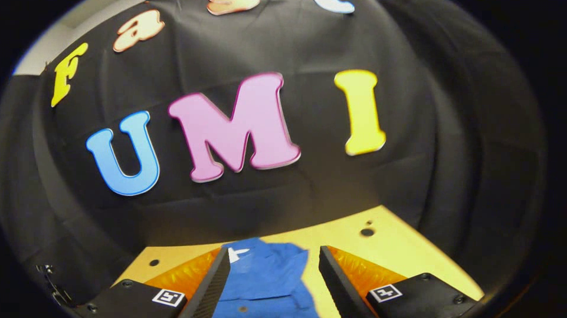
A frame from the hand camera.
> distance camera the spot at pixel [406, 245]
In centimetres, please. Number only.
44.8
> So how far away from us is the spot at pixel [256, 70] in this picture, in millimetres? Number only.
530
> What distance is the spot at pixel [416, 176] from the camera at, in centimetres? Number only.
72.1
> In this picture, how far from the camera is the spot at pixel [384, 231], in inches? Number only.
22.2
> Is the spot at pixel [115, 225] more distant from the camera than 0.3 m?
yes
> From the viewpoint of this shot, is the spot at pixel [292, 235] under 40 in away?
yes
